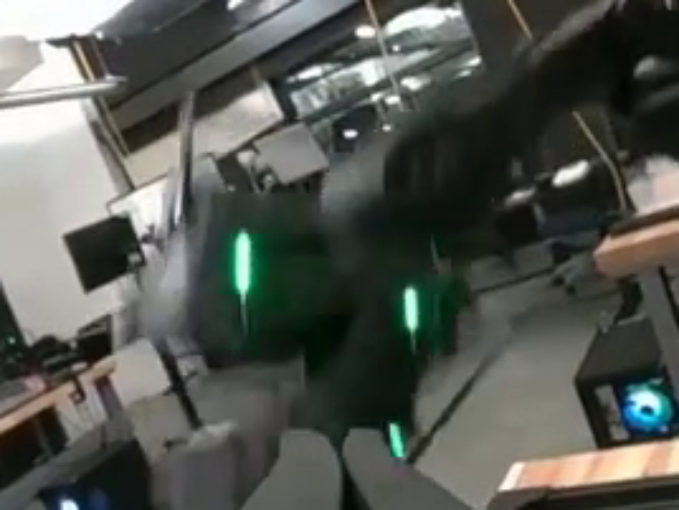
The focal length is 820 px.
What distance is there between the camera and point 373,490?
8.5cm

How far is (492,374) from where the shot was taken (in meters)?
4.26

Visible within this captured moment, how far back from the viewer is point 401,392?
0.35 metres

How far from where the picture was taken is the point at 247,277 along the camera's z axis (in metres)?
0.33

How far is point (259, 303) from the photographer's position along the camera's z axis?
332 millimetres

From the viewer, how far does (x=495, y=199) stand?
0.38 m

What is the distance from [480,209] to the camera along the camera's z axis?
1.242 feet

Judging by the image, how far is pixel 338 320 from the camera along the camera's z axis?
34.0 cm

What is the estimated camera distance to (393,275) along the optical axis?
355mm
